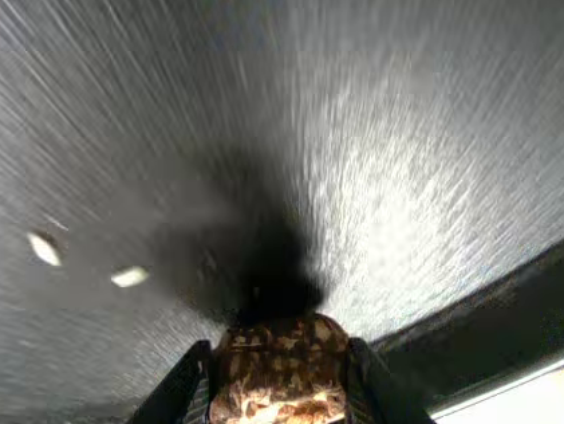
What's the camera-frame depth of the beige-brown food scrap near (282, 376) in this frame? 8.2 cm
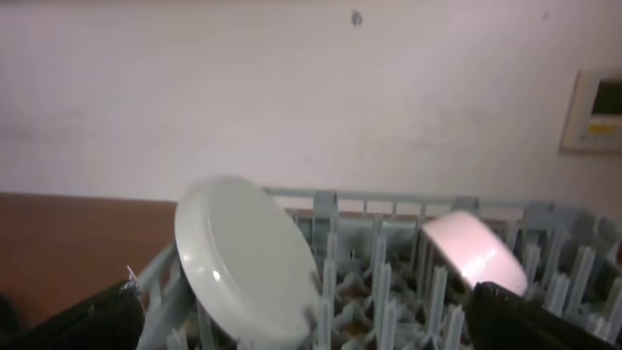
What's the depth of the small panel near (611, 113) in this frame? 54.9 cm
